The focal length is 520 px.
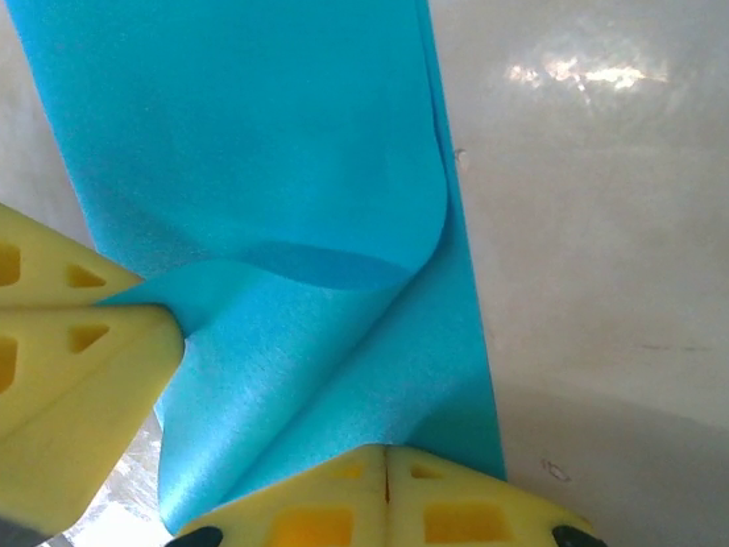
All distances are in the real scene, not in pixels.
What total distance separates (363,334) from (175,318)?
36mm

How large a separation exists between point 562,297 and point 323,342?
0.041 m

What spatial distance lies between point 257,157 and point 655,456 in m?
0.073

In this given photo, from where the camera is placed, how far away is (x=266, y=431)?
0.106m

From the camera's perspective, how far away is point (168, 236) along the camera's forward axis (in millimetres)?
109

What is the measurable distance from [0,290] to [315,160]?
5.3 centimetres

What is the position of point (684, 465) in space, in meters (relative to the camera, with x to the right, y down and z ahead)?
(0.039, 0.024, 0.062)

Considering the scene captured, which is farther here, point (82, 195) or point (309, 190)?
point (82, 195)

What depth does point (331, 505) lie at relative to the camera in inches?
2.78

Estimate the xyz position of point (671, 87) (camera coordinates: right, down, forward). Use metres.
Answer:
(0.031, -0.019, 0.051)

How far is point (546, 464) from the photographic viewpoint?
0.240 ft

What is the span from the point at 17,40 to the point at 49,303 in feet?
0.260

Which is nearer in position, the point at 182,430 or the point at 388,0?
the point at 388,0

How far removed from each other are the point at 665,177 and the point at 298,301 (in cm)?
5.8

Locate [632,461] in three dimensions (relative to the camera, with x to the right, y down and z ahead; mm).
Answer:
(35, 24, 65)

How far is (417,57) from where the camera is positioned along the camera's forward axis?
0.066 metres

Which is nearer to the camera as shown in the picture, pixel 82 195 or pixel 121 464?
pixel 82 195

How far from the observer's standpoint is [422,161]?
0.070 metres

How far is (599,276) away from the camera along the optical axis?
6.1 centimetres

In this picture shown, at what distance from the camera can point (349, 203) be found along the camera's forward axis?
0.079m

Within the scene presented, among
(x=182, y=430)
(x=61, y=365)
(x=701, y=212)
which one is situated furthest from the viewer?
(x=182, y=430)

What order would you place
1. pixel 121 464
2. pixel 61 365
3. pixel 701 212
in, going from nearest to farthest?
pixel 701 212
pixel 61 365
pixel 121 464

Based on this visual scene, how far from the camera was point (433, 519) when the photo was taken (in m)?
0.070
